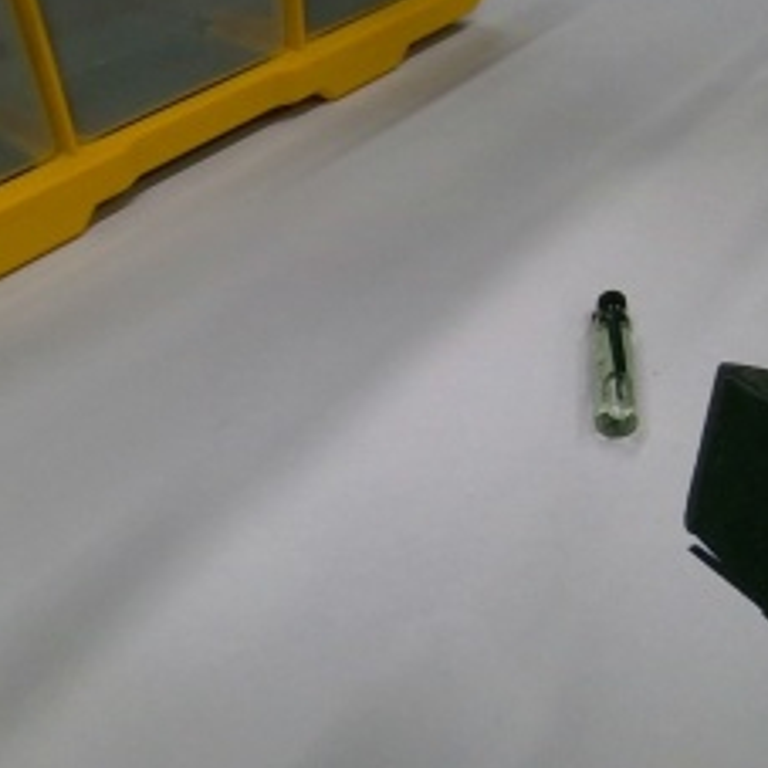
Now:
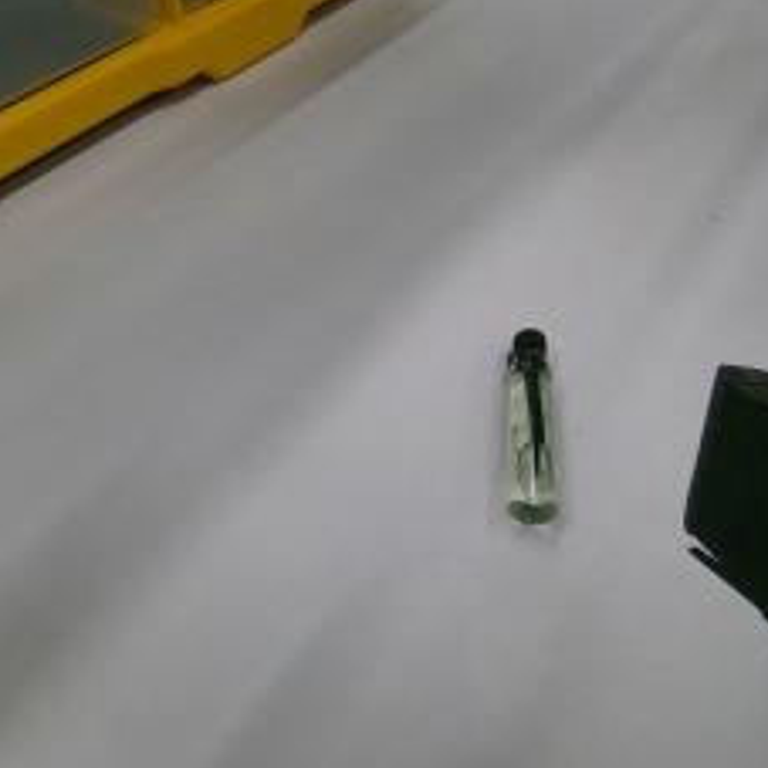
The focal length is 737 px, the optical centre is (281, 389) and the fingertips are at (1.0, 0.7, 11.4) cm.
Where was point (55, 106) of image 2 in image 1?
[200, 111]
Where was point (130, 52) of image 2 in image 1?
[259, 71]
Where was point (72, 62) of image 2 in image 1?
[213, 77]
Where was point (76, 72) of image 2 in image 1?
[216, 85]
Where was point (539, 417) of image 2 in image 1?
[621, 354]
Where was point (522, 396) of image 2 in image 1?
[605, 339]
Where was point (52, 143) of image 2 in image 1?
[194, 143]
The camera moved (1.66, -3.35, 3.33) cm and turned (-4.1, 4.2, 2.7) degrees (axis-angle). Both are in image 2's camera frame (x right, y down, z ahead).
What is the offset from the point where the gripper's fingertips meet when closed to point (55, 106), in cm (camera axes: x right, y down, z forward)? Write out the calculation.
Match in image 1: (200, 111)
Lens distortion: small
Corrected for the turn = (200, 111) rotated by (4.1, -4.2, -2.7) degrees = (127, 51)
Disparity in x = 127 - 55 = 72 px
Pixels from centre = 127 - 281 = -154 px
Depth = (focal length * move right - pixels from centre * move ahead) / disparity = (737 * 1.66 - (-154) * 3.33) / 72 = (1223.42 - (-512.82)) / 72 = 1736.24 / 72 = 24.1 cm
Right of the camera = (x - centre x) * depth / focal length = (55 - 281) * 24.1 / 737 = -7.4 cm
Down from the camera = (y - centre y) * depth / focal length = (106 - 389) * 24.1 / 737 = -9.3 cm
From the fingertips = (right, down, depth) - fingertips = (-7.4, -9.3, 24.1) - (1.0, 0.7, 11.4) = (-8.4, -10.0, 12.7) cm
Between the fingers? no
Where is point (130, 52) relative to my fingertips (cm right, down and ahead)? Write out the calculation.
Match in image 1: (259, 71)
Lens distortion: small
Corrected for the turn = (259, 71) rotated by (4.1, -4.2, -2.7) degrees = (186, 7)
Disparity in x = 186 - 130 = 56 px
Pixels from centre = 186 - 281 = -95 px
Depth = (focal length * move right - pixels from centre * move ahead) / disparity = (737 * 1.66 - (-95) * 3.33) / 56 = (1223.42 - (-316.35)) / 56 = 1539.77 / 56 = 27.5 cm
Right of the camera = (x - centre x) * depth / focal length = (130 - 281) * 27.5 / 737 = -5.6 cm
Down from the camera = (y - centre y) * depth / focal length = (52 - 389) * 27.5 / 737 = -12.6 cm
From the fingertips = (right, down, depth) - fingertips = (-5.6, -12.6, 27.5) - (1.0, 0.7, 11.4) = (-6.6, -13.3, 16.1) cm
Between the fingers? no
